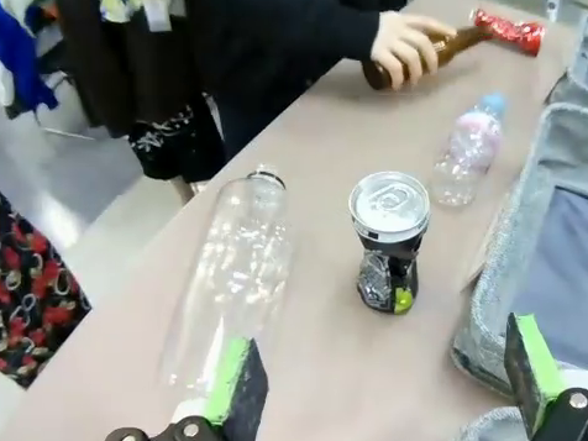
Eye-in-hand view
### Suppose I mirror this picture across its vertical axis. Would the crushed red can at (525,35) then appear on the left or right?
(1) left (2) right
(1) left

### Is it correct to say that the crushed red can at (525,35) sits nearer to the camera than the dark can at (388,201)?
(1) no (2) yes
(1) no

### To set a block down between the dark can at (388,201) and the crushed red can at (525,35) in the image, which side of the crushed red can at (525,35) should it go on, right or left?
(1) left (2) right
(1) left

### Under the convention that brightness falls off with distance from the lens in a depth image, which object shows up more brightly, the crushed red can at (525,35) or the dark can at (388,201)?
(1) the crushed red can (2) the dark can
(2) the dark can

